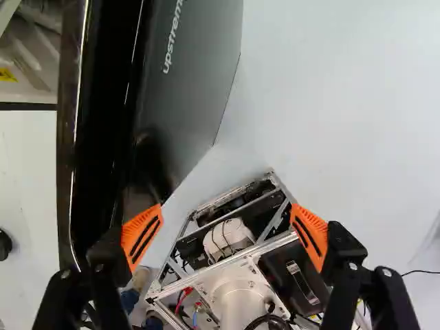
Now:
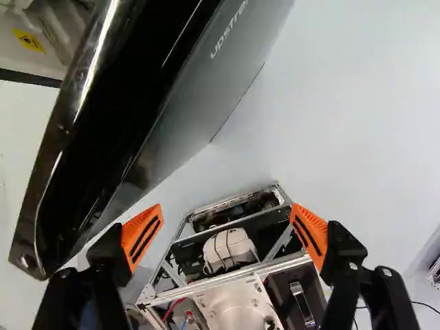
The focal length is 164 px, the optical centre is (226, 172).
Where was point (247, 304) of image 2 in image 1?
[245, 286]
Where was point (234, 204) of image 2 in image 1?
[234, 197]
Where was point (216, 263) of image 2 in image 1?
[216, 253]
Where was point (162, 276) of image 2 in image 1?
[168, 271]
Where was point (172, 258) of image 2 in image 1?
[178, 254]
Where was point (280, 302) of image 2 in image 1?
[280, 284]
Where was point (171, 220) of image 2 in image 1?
[176, 221]
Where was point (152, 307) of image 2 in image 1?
[160, 300]
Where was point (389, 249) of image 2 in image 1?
[400, 221]
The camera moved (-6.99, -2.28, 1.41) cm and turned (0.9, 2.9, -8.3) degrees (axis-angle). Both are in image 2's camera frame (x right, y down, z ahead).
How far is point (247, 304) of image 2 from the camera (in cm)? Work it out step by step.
Match in image 1: (245, 286)
Lens distortion: small
Without the rotation = (245, 286) rotated by (-0.9, -2.9, 8.3) degrees = (220, 291)
Shift in x = 220 - 247 = -27 px
Pixels from centre = 220 - 226 = -6 px
Depth = (focal length * move right - pixels from centre * move ahead) / shift = (164 * (-6.99) - (-6) * 1.41) / (-27) = (-1146.36 - (-8.46)) / (-27) = -1137.9 / (-27) = 42.1 cm
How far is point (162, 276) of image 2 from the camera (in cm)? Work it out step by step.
Match in image 1: (168, 271)
Lens distortion: small
Without the rotation = (168, 271) rotated by (-0.9, -2.9, 8.3) degrees = (143, 266)
Shift in x = 143 - 162 = -19 px
Pixels from centre = 143 - 226 = -83 px
Depth = (focal length * move right - pixels from centre * move ahead) / shift = (164 * (-6.99) - (-83) * 1.41) / (-19) = (-1146.36 - (-117.03)) / (-19) = -1029.33 / (-19) = 54.2 cm
